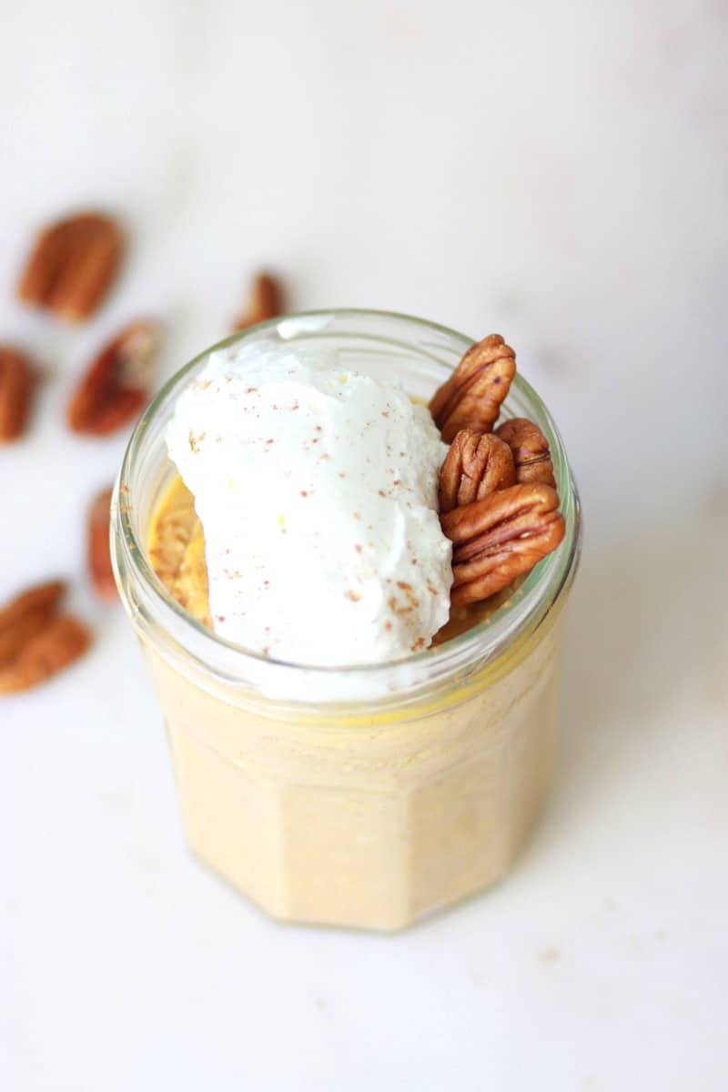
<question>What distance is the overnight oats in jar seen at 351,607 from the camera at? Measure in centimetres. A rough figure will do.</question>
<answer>That's 38 centimetres.</answer>
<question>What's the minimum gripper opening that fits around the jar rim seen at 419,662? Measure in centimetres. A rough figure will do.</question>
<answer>I'd say 8 centimetres.</answer>
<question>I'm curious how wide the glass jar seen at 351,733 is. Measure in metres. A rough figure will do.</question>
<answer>0.07 metres, roughly.</answer>
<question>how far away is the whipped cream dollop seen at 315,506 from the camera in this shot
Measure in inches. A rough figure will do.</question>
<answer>Roughly 15 inches from the viewpoint.</answer>
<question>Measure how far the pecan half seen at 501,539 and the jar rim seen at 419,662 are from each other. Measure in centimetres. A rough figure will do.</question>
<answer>3 centimetres or so.</answer>
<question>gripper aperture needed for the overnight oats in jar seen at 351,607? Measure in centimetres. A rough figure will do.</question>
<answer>Something like 8 centimetres.</answer>
